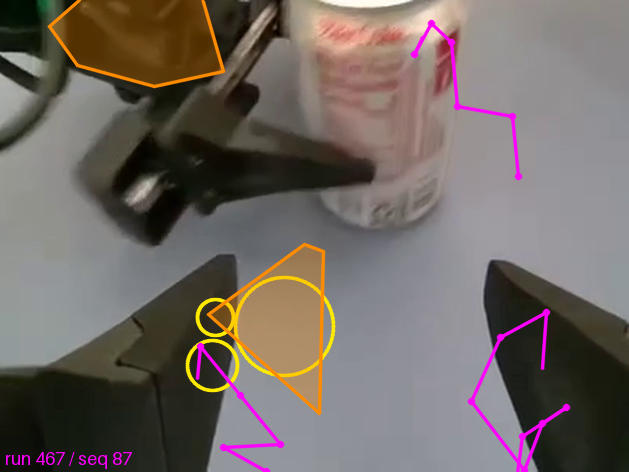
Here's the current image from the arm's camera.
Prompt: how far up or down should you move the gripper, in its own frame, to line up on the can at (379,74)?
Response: 37 millimeters up relative to the gripper axis.

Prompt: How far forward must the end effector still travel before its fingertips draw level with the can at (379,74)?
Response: The can at (379,74) is 74 millimeters ahead.

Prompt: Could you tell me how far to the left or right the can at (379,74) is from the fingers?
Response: Should be 9 millimeters right.

